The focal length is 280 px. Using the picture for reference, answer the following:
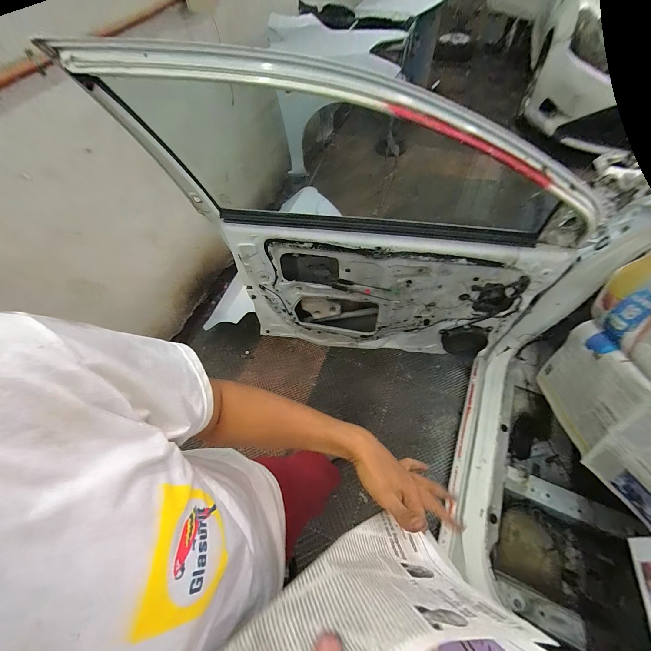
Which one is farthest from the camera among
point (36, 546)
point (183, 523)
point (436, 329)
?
point (436, 329)

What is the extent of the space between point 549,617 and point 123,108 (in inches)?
66.59

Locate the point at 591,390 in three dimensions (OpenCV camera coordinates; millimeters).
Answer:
(704, 171, 748)

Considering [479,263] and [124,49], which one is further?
[479,263]

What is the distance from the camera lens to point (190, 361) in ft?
1.121

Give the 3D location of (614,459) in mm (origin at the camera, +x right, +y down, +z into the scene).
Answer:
(674, 312, 659)

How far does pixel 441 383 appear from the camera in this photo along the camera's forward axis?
5.048ft

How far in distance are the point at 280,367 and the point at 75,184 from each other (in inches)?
45.65

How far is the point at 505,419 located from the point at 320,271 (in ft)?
3.056

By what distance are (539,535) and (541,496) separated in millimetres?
167

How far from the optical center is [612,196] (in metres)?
0.990

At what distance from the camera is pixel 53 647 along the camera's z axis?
0.140 meters

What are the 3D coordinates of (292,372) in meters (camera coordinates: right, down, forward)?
(-0.192, 0.273, 1.633)

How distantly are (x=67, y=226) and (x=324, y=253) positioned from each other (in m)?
0.938

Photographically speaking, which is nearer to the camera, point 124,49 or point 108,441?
point 108,441

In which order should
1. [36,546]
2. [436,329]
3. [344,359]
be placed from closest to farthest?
[36,546] → [436,329] → [344,359]

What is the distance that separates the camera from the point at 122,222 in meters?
1.166

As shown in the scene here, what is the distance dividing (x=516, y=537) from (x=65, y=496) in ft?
4.436

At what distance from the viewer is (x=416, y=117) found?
0.463 meters

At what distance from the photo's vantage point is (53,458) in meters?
0.168

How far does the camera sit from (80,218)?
1.027 meters

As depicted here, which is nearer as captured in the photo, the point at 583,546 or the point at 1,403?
the point at 1,403

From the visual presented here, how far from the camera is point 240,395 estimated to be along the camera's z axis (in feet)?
1.315
